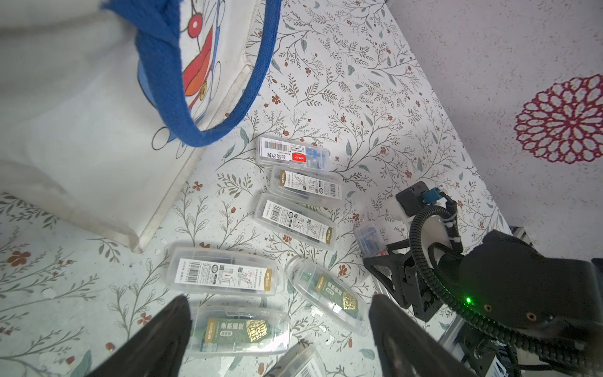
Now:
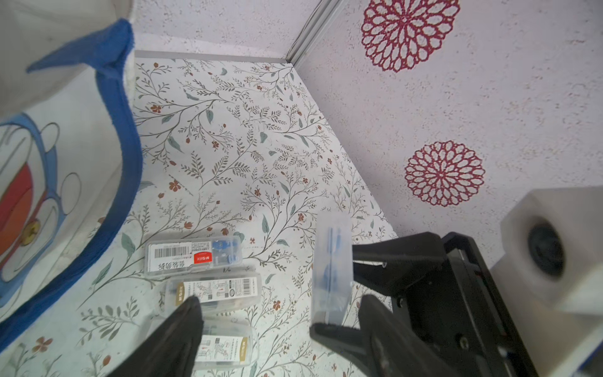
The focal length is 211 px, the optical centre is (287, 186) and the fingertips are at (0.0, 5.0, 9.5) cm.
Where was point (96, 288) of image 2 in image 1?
[225, 160]
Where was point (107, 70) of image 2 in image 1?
out of view
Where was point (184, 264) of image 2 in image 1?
[285, 158]
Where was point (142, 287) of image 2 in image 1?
[254, 169]
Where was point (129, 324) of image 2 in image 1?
[246, 192]
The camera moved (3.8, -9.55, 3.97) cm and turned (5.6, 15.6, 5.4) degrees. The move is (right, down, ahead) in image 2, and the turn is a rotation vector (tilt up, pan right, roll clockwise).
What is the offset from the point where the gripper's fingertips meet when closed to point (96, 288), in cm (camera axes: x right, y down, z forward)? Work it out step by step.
Match in image 1: (225, 160)
Lens distortion: small, but non-square pixels can throw off triangulation
Estimated depth ≈ 21.8 cm
Right of the camera ≈ -19.7 cm
Down from the camera ≈ 9.9 cm
From the fingertips = (right, down, depth) - fingertips = (-19.7, 9.9, 21.8) - (0.0, 5.0, 9.5) = (-19.7, 4.9, 12.3) cm
If I closed now, would that point be between the fingertips? no
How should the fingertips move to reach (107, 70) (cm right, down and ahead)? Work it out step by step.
Match in image 1: out of view, so can't triangulate
Estimated depth ≈ 11.1 cm
Right of the camera ≈ -9.5 cm
Down from the camera ≈ -5.8 cm
From the fingertips = (right, down, depth) - fingertips = (-9.5, -5.8, 11.1) - (0.0, 5.0, 9.5) = (-9.5, -10.8, 1.6) cm
If I closed now, would that point be between the fingertips? no
